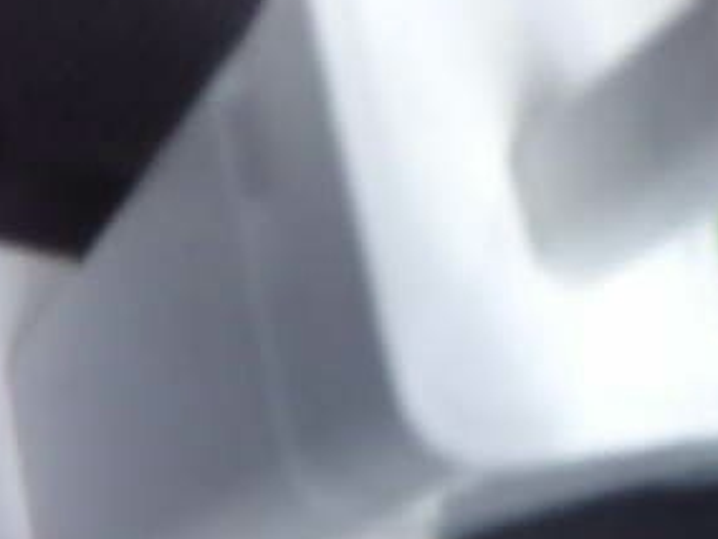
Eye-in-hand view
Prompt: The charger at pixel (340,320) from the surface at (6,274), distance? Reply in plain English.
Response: About 2.6 inches.

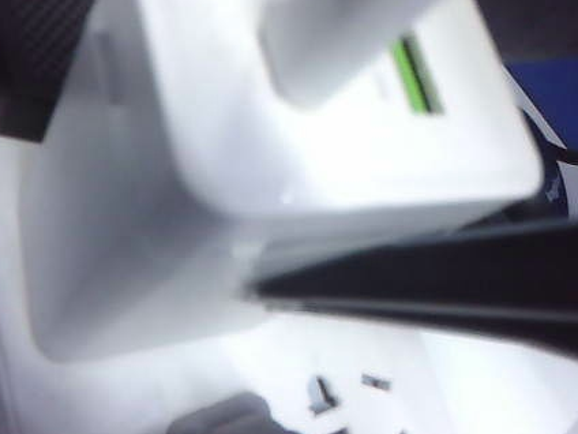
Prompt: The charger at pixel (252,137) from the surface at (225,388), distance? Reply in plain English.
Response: About 3.2 inches.

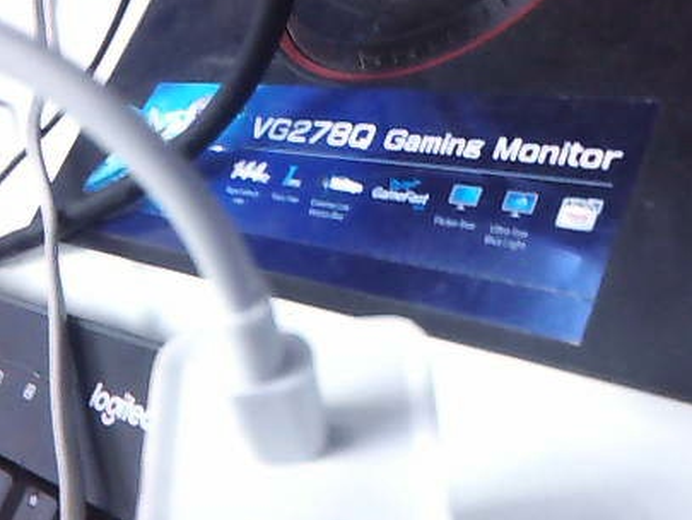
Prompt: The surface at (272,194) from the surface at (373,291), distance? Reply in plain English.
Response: About 2.0 inches.

